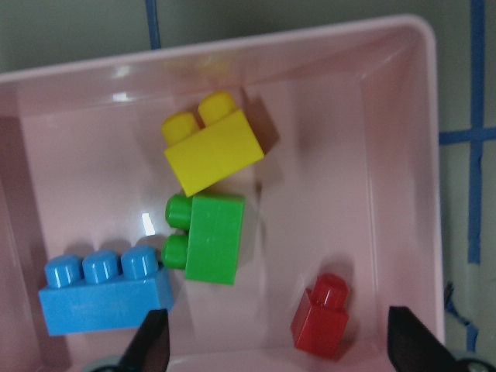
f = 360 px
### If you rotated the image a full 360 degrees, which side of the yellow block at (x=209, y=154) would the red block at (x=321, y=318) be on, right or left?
right

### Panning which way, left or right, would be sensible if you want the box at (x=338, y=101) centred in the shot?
right

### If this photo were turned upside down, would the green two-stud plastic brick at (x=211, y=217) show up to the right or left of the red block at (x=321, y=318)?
right

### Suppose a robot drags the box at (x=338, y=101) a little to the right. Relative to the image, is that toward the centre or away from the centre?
away from the centre

